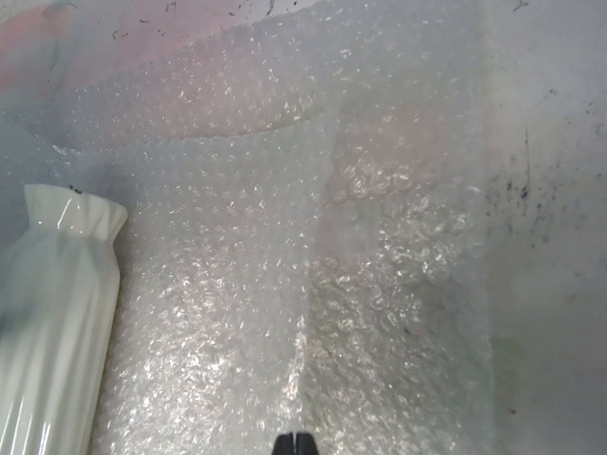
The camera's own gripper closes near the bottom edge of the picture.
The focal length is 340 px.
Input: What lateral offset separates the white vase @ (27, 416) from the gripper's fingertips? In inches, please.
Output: left by 5.2 inches
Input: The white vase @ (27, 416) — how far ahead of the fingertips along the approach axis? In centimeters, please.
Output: 5.7 centimeters
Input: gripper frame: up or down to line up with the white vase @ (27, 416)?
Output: down
